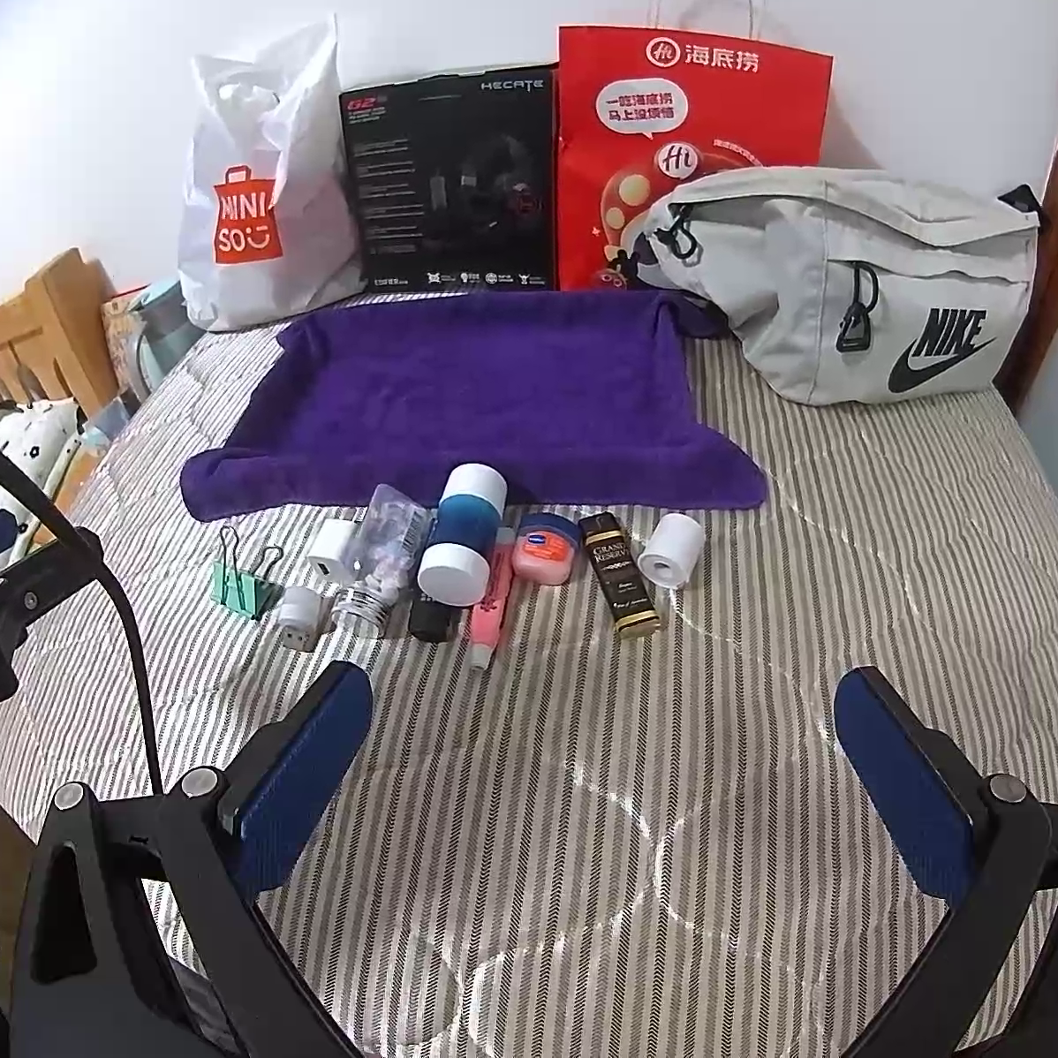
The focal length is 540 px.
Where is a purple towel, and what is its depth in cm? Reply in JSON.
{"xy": [561, 389], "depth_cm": 40.6}
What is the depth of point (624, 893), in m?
0.19
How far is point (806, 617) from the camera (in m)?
0.29
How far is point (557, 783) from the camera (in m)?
0.23
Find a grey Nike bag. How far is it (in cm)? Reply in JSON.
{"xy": [870, 286], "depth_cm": 33.0}
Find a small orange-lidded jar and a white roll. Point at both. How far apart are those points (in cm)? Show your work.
Small orange-lidded jar: at (547, 541), depth ≈ 29.6 cm
White roll: at (669, 557), depth ≈ 28.3 cm
Gap across the image ≈ 6.6 cm
Depth gap = 29.6 - 28.3 = 1.3 cm
Total distance = √(gap across the image² + depth gap²) = √(6.6² + 1.3²) = 6.7 cm
